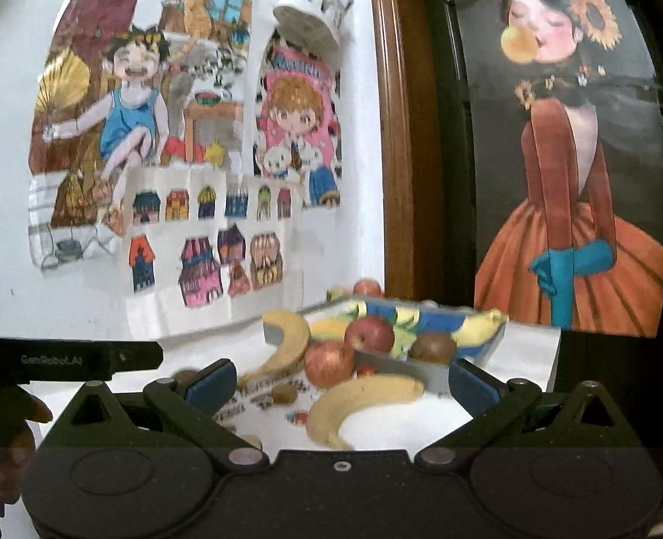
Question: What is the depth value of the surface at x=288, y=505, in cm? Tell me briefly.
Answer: Around 4.2 cm.

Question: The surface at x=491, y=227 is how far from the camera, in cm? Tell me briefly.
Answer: Maybe 83.3 cm.

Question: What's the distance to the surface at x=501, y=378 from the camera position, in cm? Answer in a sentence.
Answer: The surface at x=501, y=378 sits about 37.4 cm away.

